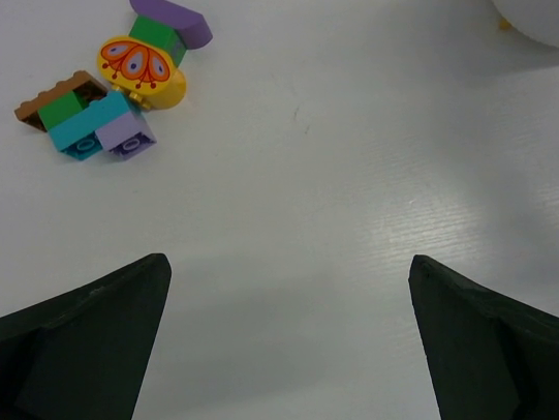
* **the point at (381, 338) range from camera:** 30 cm.
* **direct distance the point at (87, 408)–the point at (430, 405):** 27 cm.
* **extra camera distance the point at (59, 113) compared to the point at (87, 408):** 22 cm.
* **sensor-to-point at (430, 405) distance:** 29 cm.
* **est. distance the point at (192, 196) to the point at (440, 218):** 20 cm.
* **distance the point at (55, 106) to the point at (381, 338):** 31 cm.
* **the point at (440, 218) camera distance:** 31 cm.
